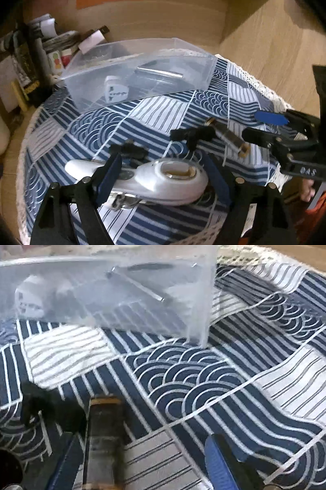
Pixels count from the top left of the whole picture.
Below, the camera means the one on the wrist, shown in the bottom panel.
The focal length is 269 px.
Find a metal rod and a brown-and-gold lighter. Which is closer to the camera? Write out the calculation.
Metal rod: at (135, 284), depth ≈ 19.8 cm
Brown-and-gold lighter: at (103, 456), depth ≈ 14.6 cm
Comparison: 14.6 < 19.8
Closer to the camera: brown-and-gold lighter
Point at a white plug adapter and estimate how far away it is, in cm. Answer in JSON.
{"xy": [31, 299], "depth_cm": 24.1}
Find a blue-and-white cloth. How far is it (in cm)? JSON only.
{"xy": [301, 382], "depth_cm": 18.1}
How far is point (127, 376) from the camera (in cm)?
20.0
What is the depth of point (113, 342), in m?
0.229
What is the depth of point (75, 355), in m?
0.220
